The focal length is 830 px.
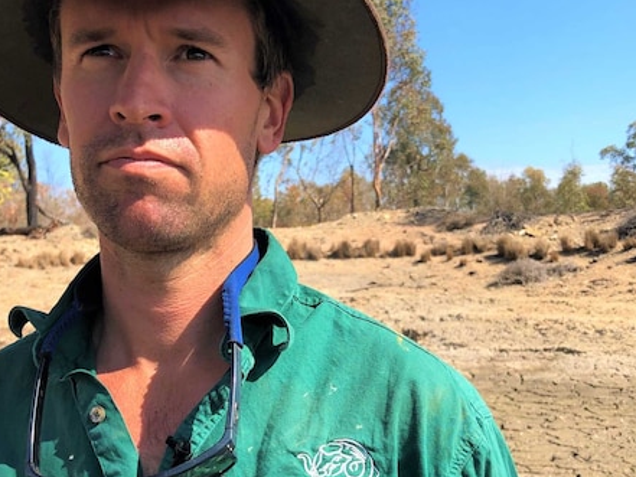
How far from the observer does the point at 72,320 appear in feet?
4.92

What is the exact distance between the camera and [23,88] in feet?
6.31

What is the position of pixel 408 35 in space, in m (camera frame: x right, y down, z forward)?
(3.30, -7.40, 30.88)

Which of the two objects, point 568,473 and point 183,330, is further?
point 568,473

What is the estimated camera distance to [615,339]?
994 centimetres

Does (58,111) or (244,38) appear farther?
(58,111)

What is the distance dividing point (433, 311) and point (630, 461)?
661 cm

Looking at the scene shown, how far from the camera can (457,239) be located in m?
19.6

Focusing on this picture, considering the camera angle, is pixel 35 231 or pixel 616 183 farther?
pixel 616 183

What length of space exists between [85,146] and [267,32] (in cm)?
41

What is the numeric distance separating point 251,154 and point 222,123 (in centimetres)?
12

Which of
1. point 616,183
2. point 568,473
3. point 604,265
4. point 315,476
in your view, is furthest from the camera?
point 616,183

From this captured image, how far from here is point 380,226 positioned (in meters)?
22.9

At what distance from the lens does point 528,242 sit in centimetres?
1642

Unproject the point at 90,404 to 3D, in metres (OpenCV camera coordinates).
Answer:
(-0.37, 0.27, 1.34)

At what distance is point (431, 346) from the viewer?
10230 millimetres

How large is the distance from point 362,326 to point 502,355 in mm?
8625

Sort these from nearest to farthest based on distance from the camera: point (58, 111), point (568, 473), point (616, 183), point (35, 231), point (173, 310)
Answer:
1. point (173, 310)
2. point (58, 111)
3. point (568, 473)
4. point (35, 231)
5. point (616, 183)

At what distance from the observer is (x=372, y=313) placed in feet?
41.2

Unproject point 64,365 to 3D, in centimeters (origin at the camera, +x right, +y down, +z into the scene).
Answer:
(-44, 22, 142)

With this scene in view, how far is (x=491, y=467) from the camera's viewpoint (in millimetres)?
1263

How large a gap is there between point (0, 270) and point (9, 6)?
53.9 feet

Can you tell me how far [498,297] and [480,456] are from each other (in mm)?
12800
